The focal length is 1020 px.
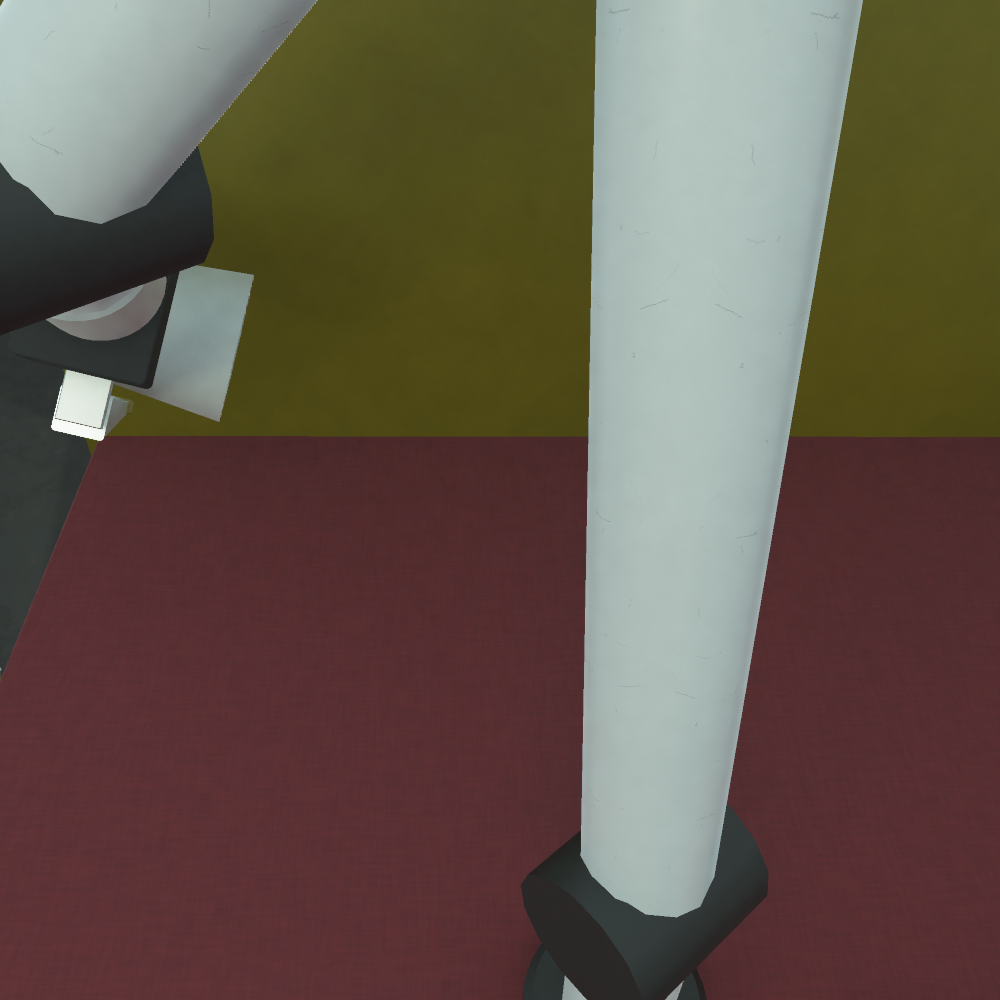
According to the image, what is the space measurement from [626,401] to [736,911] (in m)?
0.23

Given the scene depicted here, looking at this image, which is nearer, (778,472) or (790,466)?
(778,472)

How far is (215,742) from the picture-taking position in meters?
0.58

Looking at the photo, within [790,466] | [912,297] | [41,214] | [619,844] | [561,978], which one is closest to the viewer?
[41,214]

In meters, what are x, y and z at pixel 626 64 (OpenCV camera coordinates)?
(0.022, -0.077, 0.180)

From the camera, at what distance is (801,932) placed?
1.655ft

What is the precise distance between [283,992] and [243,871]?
6.6cm

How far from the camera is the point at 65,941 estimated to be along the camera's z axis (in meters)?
0.49

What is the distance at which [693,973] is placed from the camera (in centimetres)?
45.5

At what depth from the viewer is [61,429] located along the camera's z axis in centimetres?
43.7

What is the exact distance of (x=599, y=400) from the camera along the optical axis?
0.760ft

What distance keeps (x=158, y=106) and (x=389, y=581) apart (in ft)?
1.56

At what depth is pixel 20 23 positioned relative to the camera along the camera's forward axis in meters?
0.21

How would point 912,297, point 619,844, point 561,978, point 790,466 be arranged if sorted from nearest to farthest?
point 619,844
point 561,978
point 912,297
point 790,466

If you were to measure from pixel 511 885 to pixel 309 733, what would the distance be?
0.15 m

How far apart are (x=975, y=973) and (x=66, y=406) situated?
497 millimetres

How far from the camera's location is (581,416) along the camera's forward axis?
0.77 meters

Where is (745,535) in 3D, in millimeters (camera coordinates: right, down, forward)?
(58, 8, 242)

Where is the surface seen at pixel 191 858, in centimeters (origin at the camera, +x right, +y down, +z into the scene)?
(-15.9, 18.5, 52.5)

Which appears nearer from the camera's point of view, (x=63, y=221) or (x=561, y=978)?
(x=63, y=221)

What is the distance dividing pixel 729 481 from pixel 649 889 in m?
0.17

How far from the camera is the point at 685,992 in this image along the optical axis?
0.45 meters
